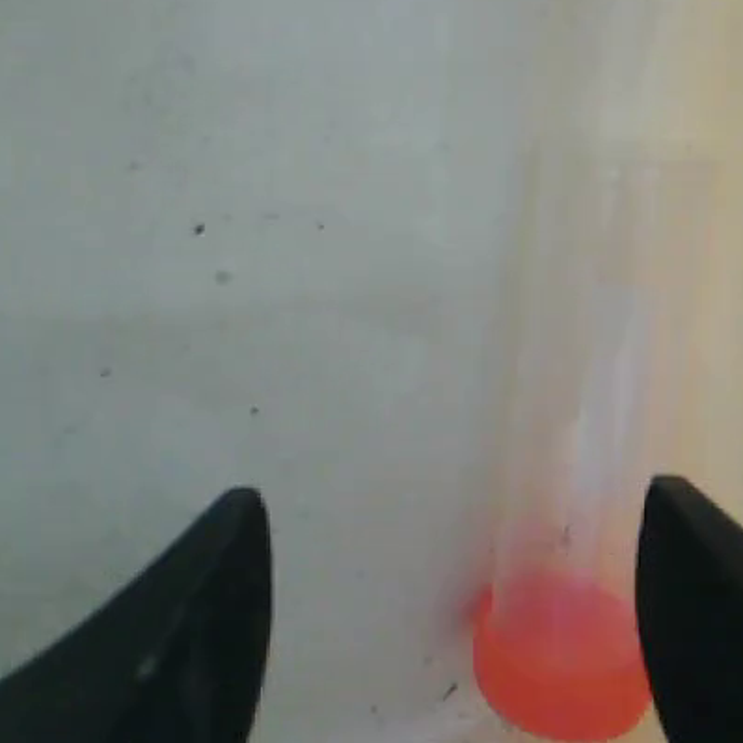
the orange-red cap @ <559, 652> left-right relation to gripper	right
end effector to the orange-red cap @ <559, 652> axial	3.4 cm
